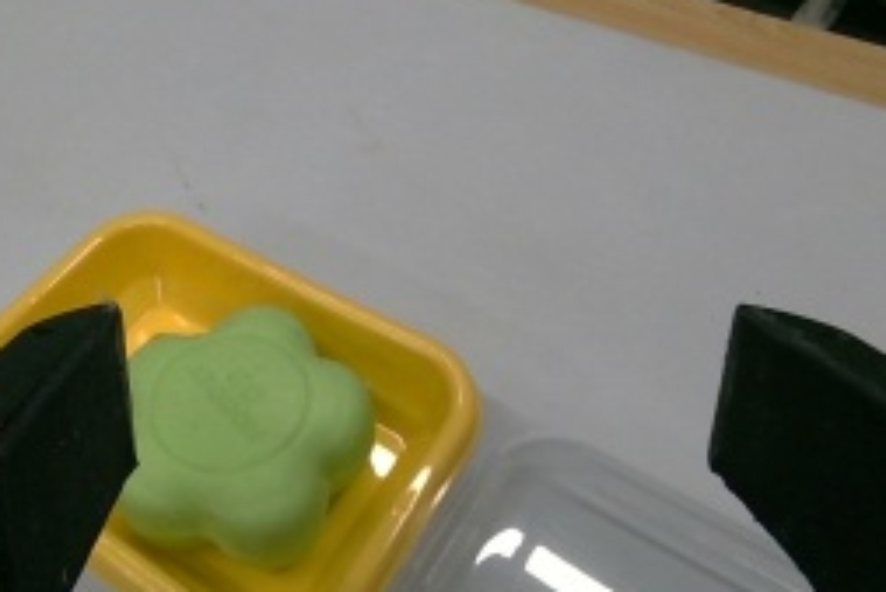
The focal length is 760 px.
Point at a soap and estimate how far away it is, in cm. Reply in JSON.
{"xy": [239, 432], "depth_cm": 17.5}
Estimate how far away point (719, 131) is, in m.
0.296
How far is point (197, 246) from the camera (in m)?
0.228
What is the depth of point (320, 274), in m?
0.262
